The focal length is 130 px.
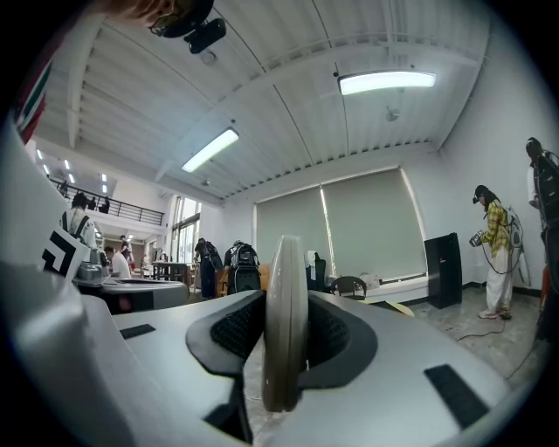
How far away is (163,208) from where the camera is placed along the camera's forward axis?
6.426 meters

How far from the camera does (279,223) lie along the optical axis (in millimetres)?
3472

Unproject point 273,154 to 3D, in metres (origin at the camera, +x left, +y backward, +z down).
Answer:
(0.178, -2.525, -1.484)

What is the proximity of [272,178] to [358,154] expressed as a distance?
7.131 ft

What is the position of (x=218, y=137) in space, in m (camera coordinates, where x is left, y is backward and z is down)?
(0.898, -1.563, -1.254)

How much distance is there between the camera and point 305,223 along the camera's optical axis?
3.189m

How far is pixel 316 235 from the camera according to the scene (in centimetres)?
302.9

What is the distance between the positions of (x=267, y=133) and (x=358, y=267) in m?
3.144

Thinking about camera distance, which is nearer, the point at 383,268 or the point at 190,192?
the point at 383,268

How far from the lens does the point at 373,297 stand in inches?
81.08

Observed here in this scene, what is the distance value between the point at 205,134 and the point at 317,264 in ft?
10.323

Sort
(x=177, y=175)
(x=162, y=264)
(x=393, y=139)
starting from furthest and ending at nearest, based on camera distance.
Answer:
(x=162, y=264) > (x=177, y=175) > (x=393, y=139)

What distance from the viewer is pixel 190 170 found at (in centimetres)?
210.4

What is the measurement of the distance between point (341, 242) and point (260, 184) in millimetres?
2583

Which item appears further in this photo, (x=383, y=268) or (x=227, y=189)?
(x=227, y=189)

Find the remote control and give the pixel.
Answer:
[286, 288]

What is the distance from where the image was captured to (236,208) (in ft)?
13.108

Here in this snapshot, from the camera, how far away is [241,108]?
1505mm
